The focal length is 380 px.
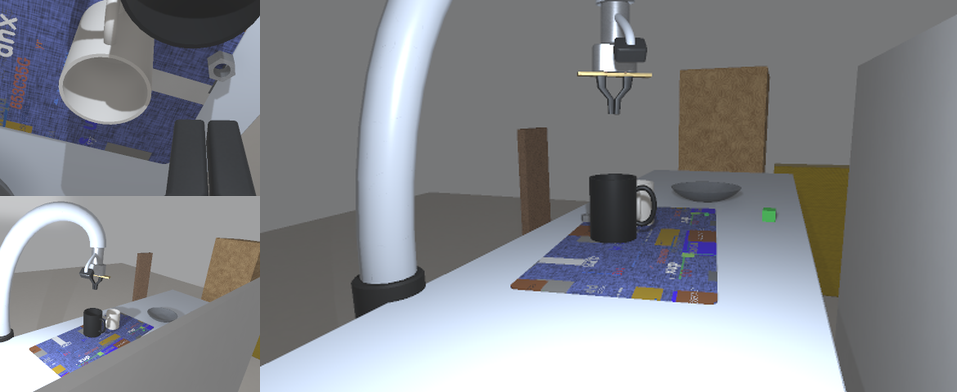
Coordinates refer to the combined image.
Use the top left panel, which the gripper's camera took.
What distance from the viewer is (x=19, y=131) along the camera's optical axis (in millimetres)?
468

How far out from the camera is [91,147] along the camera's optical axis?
0.474 meters

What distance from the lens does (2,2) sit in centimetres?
35.4

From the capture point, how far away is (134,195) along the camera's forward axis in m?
0.537

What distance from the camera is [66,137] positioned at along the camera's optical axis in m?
0.465

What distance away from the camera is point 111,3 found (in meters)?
0.271

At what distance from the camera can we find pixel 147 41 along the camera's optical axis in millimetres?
320

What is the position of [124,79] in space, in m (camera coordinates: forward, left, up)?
(0.362, 0.005, 0.018)

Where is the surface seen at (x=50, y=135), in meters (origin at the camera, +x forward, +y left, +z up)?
(0.465, 0.092, -0.043)

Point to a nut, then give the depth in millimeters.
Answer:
(224, 71), 377 millimeters

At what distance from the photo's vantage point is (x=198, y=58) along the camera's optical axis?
14.81 inches
